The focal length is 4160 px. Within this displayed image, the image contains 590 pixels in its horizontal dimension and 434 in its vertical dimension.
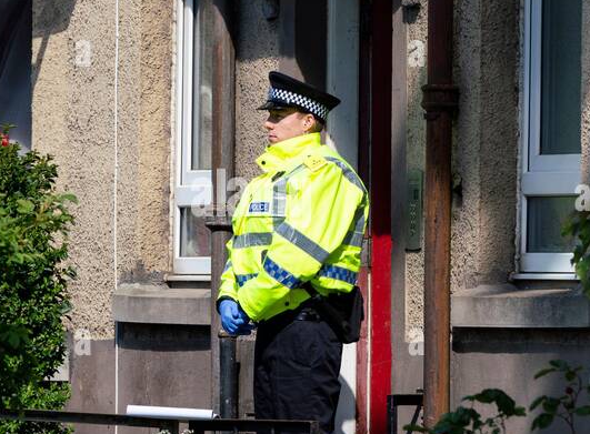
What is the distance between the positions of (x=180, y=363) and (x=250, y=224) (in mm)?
3910

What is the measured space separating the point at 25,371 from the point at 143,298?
25.3 ft

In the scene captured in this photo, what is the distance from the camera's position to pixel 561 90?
729 inches

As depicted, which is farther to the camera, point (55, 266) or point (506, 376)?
point (55, 266)

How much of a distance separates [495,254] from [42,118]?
5318mm

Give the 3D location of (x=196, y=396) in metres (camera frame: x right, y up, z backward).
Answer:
(-0.52, -0.94, -21.66)

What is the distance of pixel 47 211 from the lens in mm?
16319

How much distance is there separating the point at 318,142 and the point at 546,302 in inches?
56.2

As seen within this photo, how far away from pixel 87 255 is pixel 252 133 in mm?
2003

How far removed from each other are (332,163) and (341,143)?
279cm

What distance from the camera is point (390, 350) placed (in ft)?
65.8

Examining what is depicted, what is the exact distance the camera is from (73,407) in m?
22.8

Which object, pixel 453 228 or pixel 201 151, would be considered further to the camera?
pixel 201 151

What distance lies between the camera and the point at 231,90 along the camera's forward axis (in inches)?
833

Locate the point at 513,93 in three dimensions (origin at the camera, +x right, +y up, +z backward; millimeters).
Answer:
(985, 555, -18720)

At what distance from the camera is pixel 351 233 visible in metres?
17.8

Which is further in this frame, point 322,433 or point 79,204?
point 79,204

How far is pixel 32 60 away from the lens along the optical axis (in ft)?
77.6

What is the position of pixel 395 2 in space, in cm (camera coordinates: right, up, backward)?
(48, 103, -1995)

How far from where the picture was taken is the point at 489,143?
18592 millimetres

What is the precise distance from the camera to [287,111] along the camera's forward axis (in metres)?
18.3
